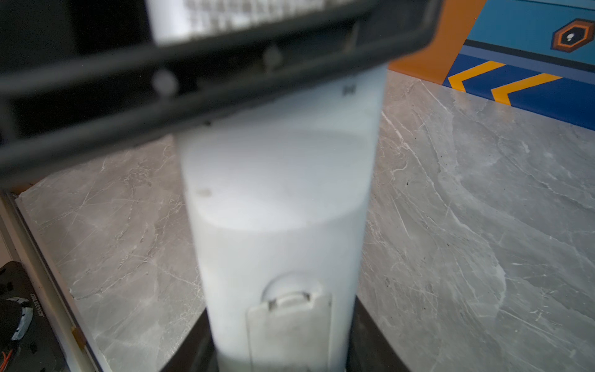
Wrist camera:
Operator: How much farther off is point (x=465, y=97) than point (x=375, y=241)?
Robot: It's 13.8cm deeper.
Operator: Find the distance between the little back lid at (x=290, y=341) and the camera.
Robot: That's 5.7cm.
Operator: Say the depth of point (x=167, y=190).
Robot: About 38.1cm.
Operator: Point (x=72, y=325) and point (x=442, y=38): which of them is farther from the lens?
Robot: Point (x=442, y=38), it's more distant.
